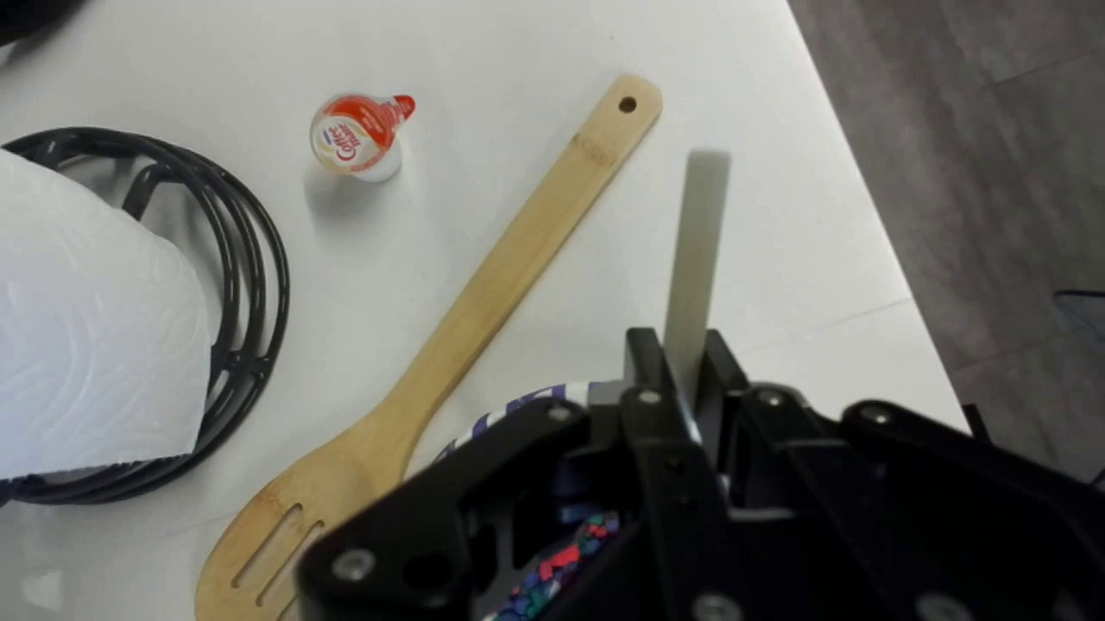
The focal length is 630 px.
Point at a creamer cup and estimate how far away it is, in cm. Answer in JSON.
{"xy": [358, 138], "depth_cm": 26.8}
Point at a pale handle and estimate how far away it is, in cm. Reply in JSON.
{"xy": [701, 233], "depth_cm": 14.8}
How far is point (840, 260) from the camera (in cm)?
26.9
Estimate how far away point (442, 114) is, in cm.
30.0
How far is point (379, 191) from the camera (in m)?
0.295
